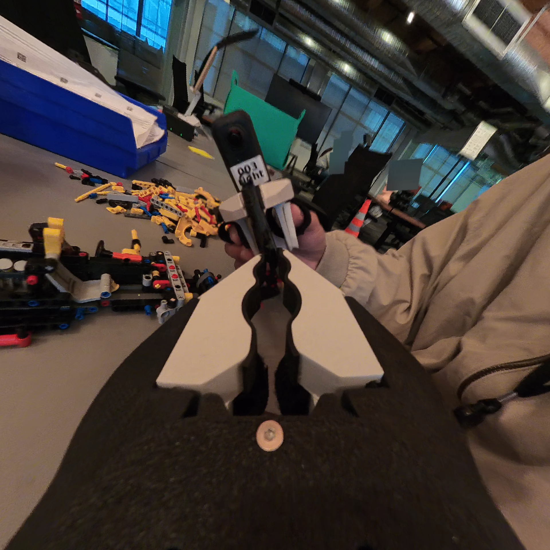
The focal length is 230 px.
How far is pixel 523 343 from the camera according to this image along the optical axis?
0.234m

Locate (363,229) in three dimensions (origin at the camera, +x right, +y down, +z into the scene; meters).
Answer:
(1.462, -0.746, 3.817)

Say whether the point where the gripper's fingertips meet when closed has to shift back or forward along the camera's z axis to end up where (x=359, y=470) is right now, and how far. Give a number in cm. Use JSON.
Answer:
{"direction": "back", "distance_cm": 10.8}

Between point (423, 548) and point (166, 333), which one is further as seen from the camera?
point (166, 333)

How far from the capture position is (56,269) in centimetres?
16.1

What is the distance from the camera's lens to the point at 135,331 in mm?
200

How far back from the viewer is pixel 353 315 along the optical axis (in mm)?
87

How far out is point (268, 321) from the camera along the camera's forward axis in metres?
0.284

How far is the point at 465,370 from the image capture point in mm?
249

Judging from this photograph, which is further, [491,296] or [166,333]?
[491,296]

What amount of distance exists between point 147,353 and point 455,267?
0.392m

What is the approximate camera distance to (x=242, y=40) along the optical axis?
124.3 cm

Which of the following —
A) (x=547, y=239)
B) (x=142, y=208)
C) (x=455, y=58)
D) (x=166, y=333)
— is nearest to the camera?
(x=166, y=333)

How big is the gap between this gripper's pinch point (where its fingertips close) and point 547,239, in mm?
306

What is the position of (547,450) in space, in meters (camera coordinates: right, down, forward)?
(0.206, 0.133, 0.174)

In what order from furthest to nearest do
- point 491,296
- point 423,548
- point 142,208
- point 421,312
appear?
point 421,312 > point 142,208 > point 491,296 > point 423,548

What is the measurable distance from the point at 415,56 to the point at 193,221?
568.3 centimetres

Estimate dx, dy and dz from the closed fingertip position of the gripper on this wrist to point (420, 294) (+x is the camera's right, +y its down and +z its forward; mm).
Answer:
(233, 46, 217)

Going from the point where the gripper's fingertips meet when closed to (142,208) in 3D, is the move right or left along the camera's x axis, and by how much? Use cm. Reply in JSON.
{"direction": "left", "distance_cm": 19.9}

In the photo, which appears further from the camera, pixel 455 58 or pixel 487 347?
pixel 455 58

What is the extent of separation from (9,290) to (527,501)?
411mm

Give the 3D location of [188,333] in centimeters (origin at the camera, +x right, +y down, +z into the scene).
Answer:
(-3.0, 2.0, 7.9)

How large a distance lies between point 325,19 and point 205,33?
263.0 cm

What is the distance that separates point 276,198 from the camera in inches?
6.13

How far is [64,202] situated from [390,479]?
40.6cm

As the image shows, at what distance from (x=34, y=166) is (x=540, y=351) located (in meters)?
0.649

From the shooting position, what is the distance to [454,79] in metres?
4.048
